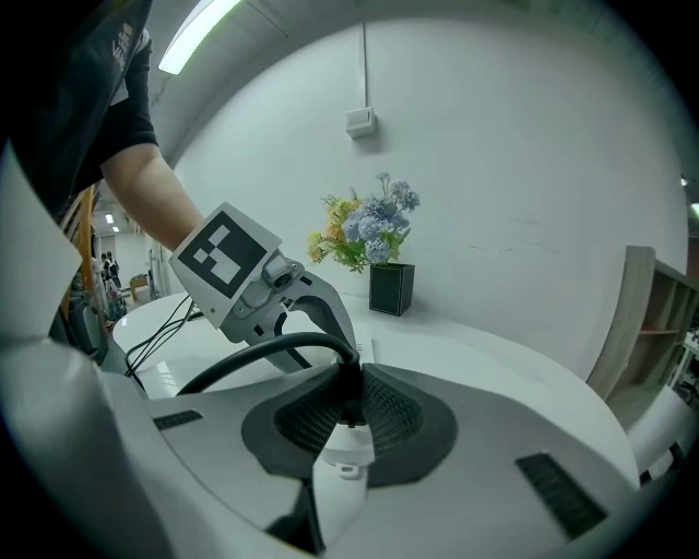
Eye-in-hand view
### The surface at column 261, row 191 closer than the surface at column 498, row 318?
No.

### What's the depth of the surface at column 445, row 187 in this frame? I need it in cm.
Roughly 40.4 cm from the viewpoint.

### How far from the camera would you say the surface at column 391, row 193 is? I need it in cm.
The surface at column 391, row 193 sits about 28.3 cm away.

